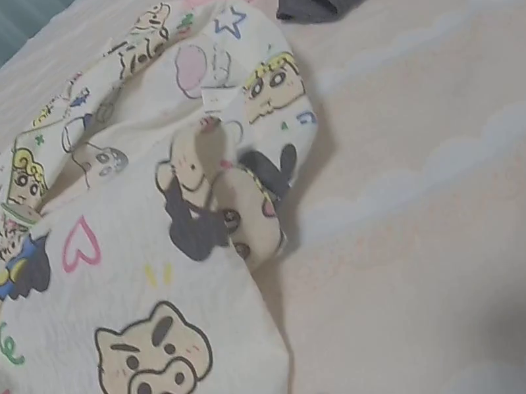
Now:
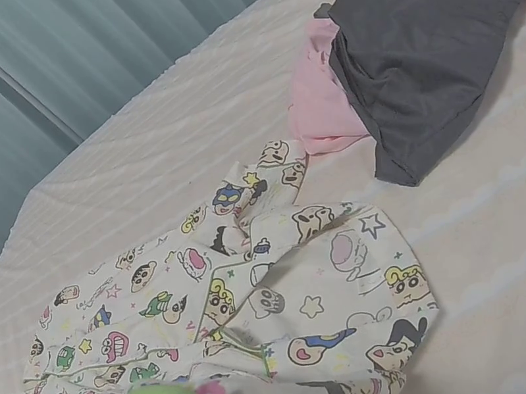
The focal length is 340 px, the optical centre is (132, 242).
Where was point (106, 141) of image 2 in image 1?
[16, 64]
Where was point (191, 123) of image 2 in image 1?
[90, 26]
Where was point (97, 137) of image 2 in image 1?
[10, 62]
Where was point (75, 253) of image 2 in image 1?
out of view
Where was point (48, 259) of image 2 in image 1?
out of view
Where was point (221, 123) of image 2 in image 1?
[117, 16]
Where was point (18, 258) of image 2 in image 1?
out of view
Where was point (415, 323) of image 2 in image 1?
moved
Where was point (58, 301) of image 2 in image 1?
out of view
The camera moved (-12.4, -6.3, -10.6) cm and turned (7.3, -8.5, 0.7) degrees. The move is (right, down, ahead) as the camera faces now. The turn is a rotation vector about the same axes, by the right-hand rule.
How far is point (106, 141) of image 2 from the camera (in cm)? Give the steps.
Same point in image 1: (16, 64)
Lens distortion: too large to triangulate
Depth by eye ≈ 114.1 cm
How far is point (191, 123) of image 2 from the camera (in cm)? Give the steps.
Same point in image 1: (90, 26)
Lens distortion: too large to triangulate
Depth by eye ≈ 72.2 cm
